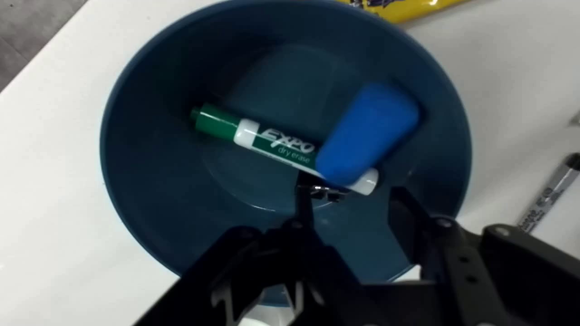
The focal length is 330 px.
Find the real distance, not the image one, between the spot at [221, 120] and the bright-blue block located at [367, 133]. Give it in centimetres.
approx 8.3 centimeters
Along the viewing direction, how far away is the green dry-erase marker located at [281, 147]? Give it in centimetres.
The camera is 19.9 centimeters from the green dry-erase marker located at [281, 147].
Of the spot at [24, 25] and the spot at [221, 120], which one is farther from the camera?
the spot at [24, 25]
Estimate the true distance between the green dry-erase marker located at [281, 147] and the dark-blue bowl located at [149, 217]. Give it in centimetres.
Roughly 8.6 centimeters.
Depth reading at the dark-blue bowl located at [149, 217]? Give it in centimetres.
19.1 centimeters, roughly.
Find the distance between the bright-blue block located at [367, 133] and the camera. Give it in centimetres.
It's about 18.1 centimeters away.
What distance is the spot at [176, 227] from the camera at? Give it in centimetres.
20.5 centimeters or so.
